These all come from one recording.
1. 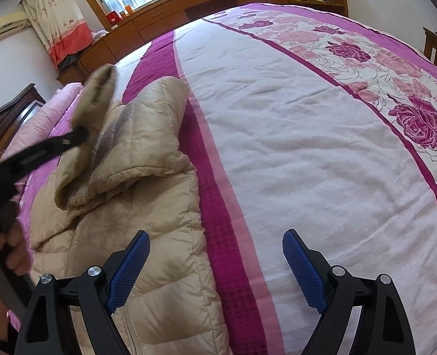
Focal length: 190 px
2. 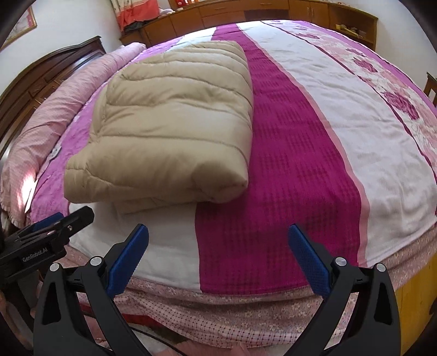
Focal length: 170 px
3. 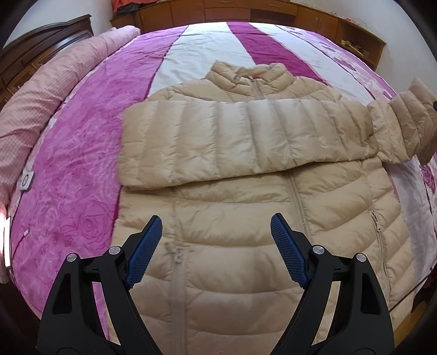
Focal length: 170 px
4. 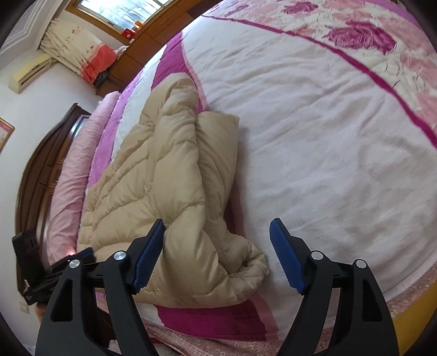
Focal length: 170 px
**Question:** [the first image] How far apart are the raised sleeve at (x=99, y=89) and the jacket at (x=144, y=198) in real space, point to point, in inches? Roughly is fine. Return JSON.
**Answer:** {"result_in": 5}

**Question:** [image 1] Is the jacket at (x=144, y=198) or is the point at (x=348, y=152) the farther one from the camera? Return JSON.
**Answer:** {"result": "jacket at (x=144, y=198)"}

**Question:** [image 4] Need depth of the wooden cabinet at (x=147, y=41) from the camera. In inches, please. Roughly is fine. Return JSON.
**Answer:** {"result_in": 57}

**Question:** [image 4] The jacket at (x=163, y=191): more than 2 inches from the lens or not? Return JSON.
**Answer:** {"result": true}

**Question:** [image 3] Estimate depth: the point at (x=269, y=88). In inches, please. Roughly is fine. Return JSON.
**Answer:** {"result_in": 11}

